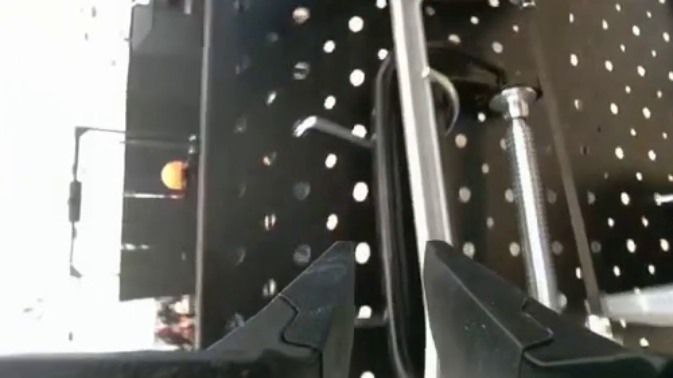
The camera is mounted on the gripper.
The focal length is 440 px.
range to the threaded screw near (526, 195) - 18 centimetres.
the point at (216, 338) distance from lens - 16 centimetres.
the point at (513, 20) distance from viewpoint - 21 centimetres.
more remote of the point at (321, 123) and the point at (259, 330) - The point at (321, 123).
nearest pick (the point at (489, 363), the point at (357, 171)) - The point at (489, 363).
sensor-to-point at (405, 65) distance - 17 centimetres.
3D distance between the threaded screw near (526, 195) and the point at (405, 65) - 8 centimetres.
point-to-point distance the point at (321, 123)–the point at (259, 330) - 12 centimetres.
